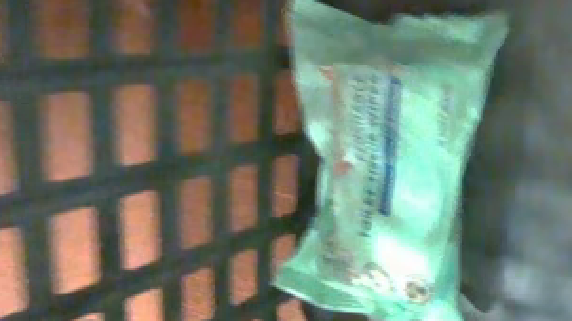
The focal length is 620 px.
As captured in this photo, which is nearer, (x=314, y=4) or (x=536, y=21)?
(x=536, y=21)

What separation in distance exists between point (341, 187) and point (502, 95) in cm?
7.0

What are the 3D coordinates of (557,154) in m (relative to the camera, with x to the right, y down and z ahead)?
(0.099, -0.002, 0.213)

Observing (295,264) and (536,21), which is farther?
(295,264)

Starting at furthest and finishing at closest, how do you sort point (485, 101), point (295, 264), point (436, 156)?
point (295, 264) > point (485, 101) > point (436, 156)

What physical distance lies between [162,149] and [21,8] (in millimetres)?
62

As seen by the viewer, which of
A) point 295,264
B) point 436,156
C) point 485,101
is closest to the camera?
point 436,156

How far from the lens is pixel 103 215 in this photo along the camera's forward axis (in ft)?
0.685

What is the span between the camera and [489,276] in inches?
9.48

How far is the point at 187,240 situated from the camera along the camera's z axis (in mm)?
235

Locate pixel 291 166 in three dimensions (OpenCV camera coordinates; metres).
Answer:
(0.004, 0.002, 0.265)

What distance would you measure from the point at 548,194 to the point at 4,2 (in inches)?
7.24

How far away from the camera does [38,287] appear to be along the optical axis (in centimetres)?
20.0

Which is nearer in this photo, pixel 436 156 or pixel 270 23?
pixel 436 156

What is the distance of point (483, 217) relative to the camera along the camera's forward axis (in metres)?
0.237

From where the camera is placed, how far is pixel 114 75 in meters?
0.200

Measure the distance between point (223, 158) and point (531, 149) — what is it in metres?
0.115

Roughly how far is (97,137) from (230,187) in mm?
58

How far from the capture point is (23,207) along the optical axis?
7.50 inches

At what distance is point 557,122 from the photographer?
0.692 feet

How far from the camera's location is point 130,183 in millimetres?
213

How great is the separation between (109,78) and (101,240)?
0.170ft

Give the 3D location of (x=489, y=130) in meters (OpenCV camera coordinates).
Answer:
(0.078, -0.012, 0.229)
